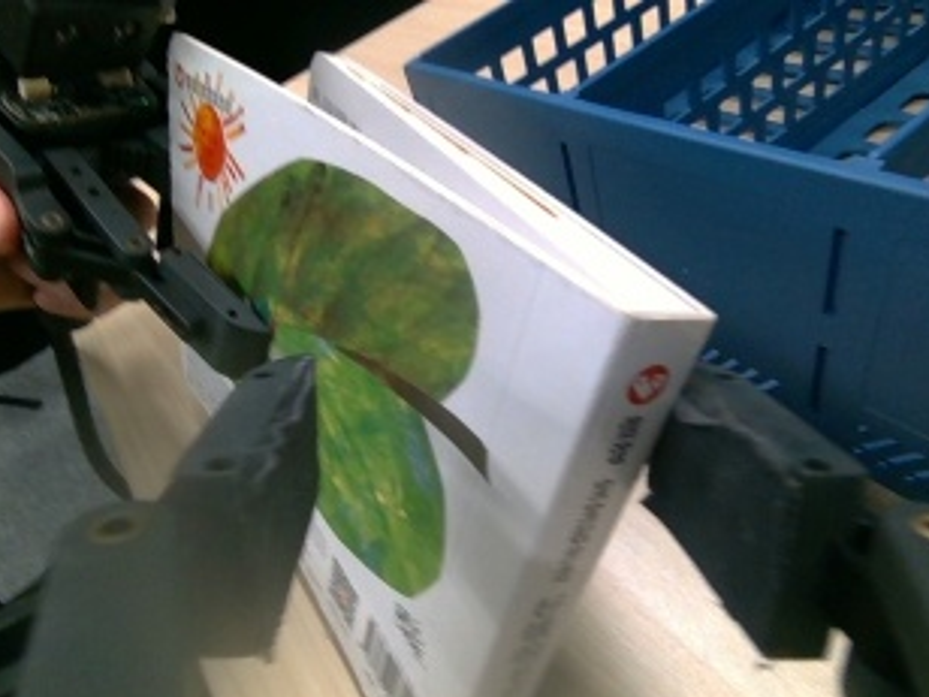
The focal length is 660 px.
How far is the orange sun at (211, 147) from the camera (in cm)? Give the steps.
Real size ≈ 3.0 cm
Edge pixels: (211, 107), (211, 206)
Apparent size = 206 − 107 = 99 px
Distance from the camera = focal length × real size / apparent size = 660 × 3.0 / 99 = 20.0 cm
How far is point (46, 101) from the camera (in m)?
0.21
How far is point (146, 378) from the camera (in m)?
0.31
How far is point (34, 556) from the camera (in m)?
1.26
